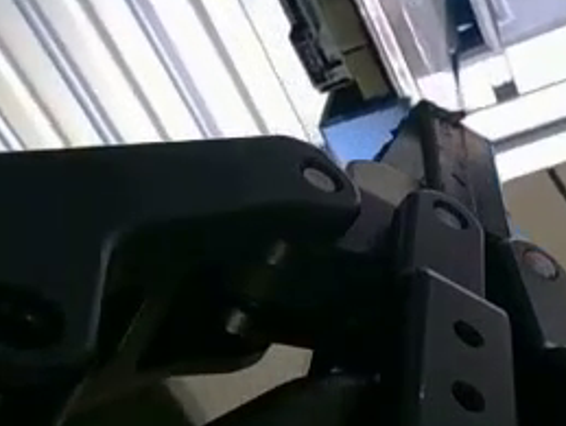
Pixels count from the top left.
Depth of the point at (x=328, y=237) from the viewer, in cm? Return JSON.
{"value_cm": 11.0}
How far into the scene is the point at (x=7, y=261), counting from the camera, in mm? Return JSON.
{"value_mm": 80}
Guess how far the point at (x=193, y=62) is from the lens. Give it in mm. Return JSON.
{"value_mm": 355}
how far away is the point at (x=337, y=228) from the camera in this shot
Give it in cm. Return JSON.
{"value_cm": 11.0}
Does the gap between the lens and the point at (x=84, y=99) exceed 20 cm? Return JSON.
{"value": true}
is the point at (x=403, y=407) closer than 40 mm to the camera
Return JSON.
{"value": false}
